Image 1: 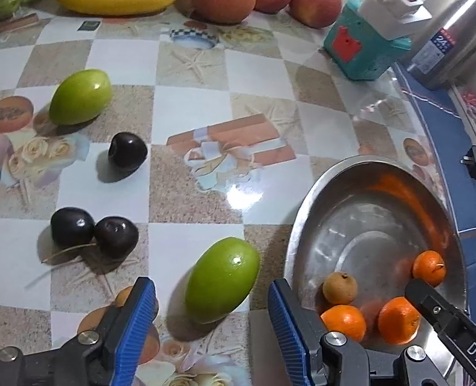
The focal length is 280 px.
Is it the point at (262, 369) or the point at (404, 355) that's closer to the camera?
The point at (404, 355) is the nearer one.

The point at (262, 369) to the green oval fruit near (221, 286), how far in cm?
About 7.6 cm, straight-line.

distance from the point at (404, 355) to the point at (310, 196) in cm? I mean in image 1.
Somewhere around 13.3 cm.

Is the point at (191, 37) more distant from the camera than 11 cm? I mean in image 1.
Yes

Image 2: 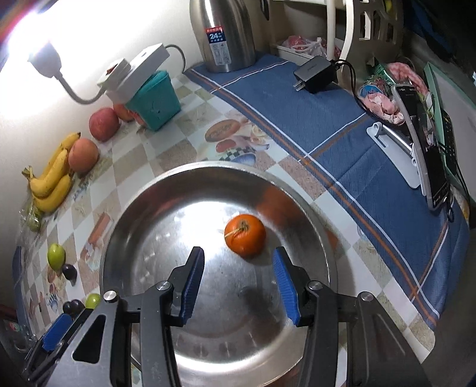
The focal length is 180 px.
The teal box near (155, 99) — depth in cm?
The camera is 23.2 cm from the teal box near (155, 99).

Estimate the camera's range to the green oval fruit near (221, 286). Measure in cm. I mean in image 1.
Its depth is about 15.0 cm.

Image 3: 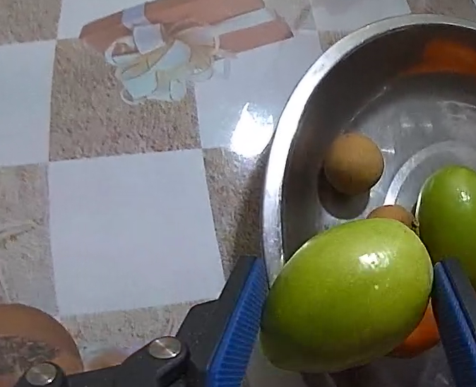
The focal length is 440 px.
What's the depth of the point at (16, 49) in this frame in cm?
18.3 cm from the camera.

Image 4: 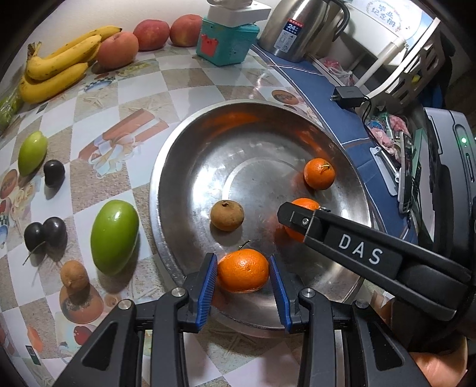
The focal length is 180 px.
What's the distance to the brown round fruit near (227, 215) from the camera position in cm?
Roughly 13.8 cm from the viewpoint.

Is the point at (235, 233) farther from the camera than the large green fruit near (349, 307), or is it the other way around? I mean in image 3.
The point at (235, 233), I'd say.

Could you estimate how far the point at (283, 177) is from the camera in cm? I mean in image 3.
Maybe 15.1 cm.

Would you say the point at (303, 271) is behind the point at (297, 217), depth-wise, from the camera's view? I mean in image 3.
No

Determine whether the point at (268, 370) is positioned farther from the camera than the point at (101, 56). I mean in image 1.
No

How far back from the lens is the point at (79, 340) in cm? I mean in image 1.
Maybe 6.6 cm.

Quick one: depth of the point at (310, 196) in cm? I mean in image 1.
The depth is 19.1 cm.

